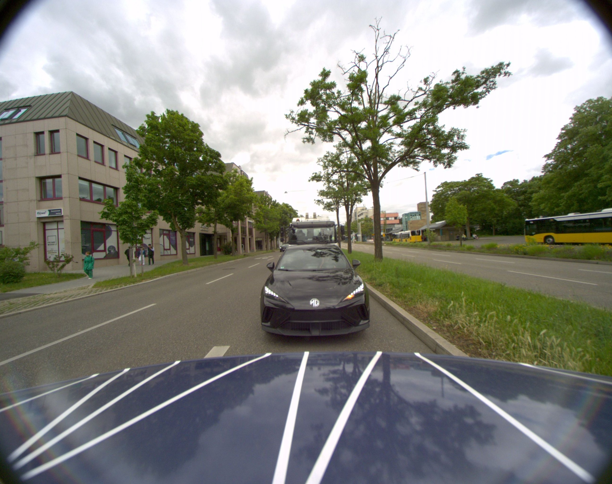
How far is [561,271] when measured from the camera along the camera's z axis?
972 centimetres

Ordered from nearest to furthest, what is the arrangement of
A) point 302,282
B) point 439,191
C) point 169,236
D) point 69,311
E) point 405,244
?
point 302,282, point 69,311, point 169,236, point 405,244, point 439,191

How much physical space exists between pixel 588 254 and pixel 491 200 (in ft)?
108

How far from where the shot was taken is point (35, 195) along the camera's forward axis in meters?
15.6

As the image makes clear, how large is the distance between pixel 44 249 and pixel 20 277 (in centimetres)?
675

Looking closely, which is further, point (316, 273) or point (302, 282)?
point (316, 273)

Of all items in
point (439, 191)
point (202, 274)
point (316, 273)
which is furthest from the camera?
point (439, 191)

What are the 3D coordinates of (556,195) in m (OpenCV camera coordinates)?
(28.20, -5.52, 24.34)

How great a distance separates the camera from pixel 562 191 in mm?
24384

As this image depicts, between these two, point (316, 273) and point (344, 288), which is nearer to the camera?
point (344, 288)

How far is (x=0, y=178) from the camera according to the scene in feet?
53.0

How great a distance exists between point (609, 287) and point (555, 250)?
9613mm

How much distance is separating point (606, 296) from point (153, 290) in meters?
14.3

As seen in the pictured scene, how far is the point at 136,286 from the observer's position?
9.36 m

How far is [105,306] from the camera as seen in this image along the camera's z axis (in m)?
6.48

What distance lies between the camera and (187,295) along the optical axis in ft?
24.8

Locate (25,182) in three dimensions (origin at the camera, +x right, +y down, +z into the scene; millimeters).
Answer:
(-20606, -4497, 15695)

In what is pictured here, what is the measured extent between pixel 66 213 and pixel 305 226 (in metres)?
18.1

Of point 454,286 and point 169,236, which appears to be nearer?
point 454,286

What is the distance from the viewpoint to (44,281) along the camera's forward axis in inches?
457

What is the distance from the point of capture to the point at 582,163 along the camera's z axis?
24347mm

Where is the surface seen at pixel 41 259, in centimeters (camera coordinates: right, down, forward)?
(-1941, 109, 1569)

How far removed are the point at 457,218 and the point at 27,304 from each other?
30374 mm
